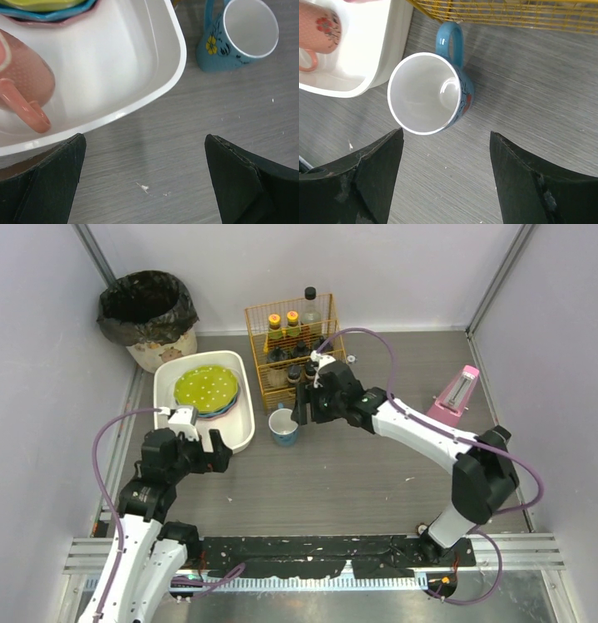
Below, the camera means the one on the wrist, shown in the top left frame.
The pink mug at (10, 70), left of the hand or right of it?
left
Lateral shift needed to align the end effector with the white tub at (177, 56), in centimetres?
right: 3.5 centimetres
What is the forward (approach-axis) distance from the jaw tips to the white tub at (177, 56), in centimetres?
approx. 12.9 centimetres
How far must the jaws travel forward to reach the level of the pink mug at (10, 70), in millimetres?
approx. 62 millimetres
